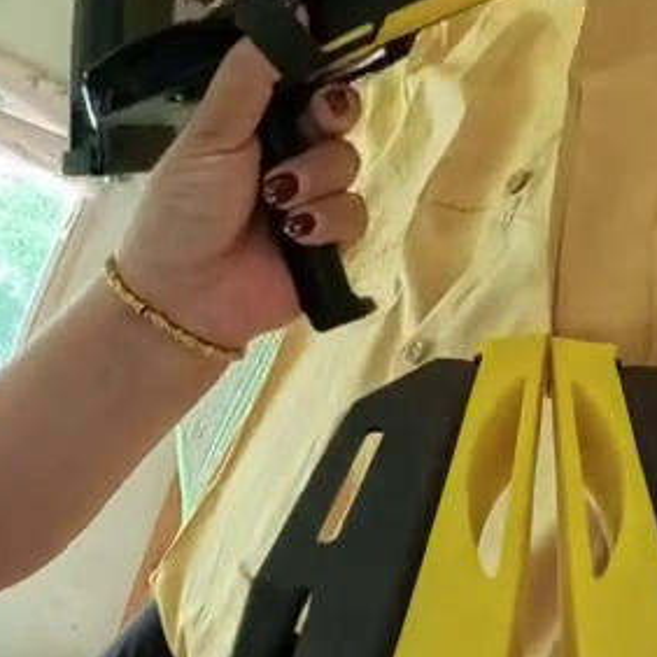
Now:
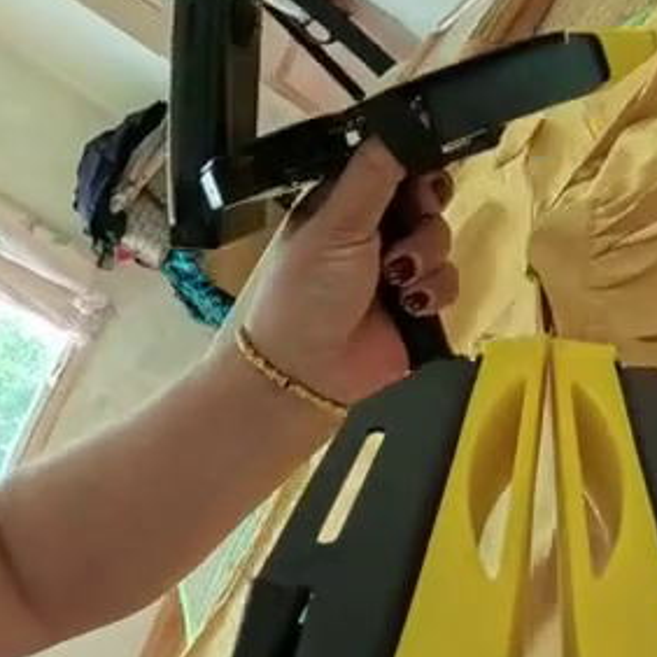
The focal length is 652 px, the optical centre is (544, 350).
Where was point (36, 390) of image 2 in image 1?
[51, 246]
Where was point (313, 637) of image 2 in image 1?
on the gripper
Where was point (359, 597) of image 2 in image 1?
on the gripper
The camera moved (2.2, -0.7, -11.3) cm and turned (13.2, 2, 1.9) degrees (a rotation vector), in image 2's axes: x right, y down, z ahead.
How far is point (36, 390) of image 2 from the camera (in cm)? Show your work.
Same point in image 1: (51, 246)
Lens distortion: too large to triangulate
Depth ≈ 289.5 cm
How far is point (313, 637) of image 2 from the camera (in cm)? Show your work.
Same point in image 1: it moves with the camera, so can't triangulate
Depth ≈ 6.7 cm
